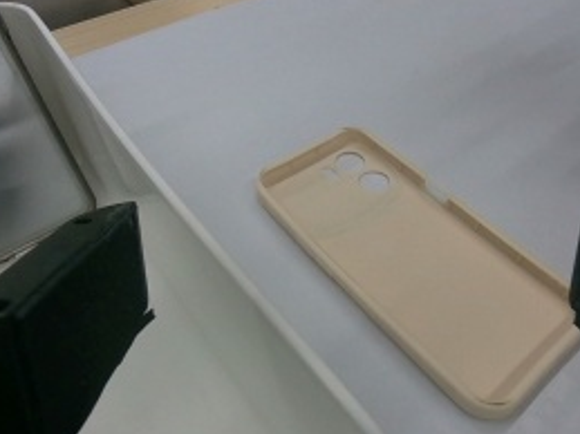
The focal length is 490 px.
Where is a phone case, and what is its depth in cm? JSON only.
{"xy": [466, 303], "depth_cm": 22.9}
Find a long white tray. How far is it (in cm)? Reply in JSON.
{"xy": [222, 390], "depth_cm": 19.7}
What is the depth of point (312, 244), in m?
0.244
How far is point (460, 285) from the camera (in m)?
0.236
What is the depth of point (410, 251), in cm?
24.9
